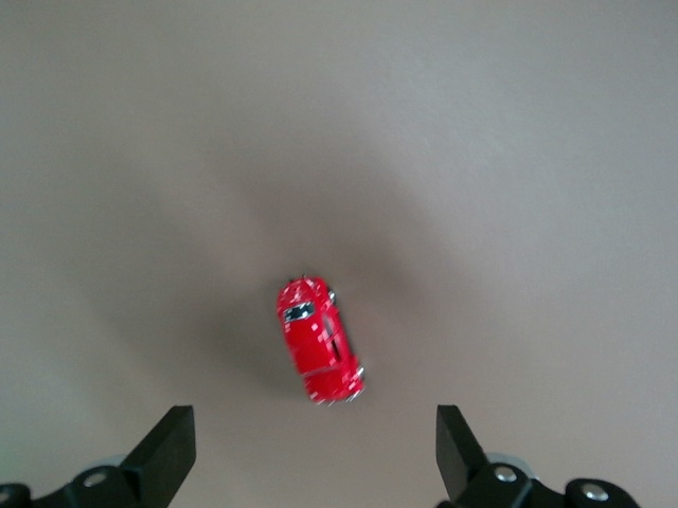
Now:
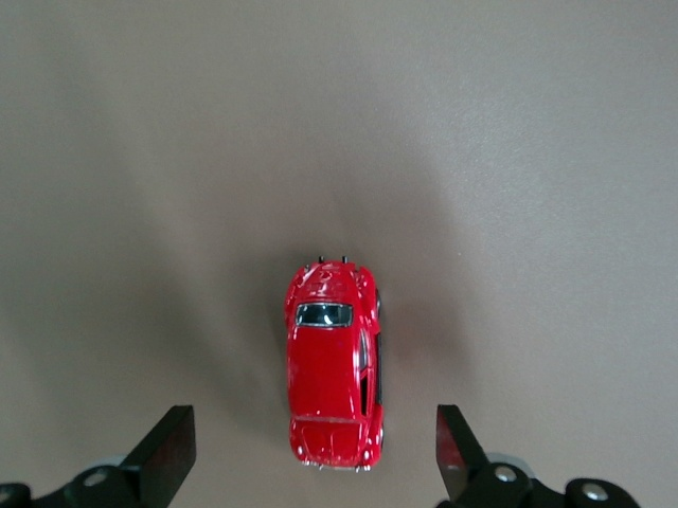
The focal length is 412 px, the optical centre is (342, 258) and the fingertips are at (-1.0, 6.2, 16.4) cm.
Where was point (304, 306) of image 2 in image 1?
[287, 310]
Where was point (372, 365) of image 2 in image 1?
[337, 332]
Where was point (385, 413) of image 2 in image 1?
[359, 357]
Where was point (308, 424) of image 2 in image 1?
[310, 378]
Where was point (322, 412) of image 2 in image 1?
[314, 369]
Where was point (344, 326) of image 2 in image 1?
[312, 315]
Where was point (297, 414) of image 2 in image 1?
[301, 373]
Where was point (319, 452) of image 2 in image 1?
[322, 393]
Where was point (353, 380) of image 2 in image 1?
[325, 345]
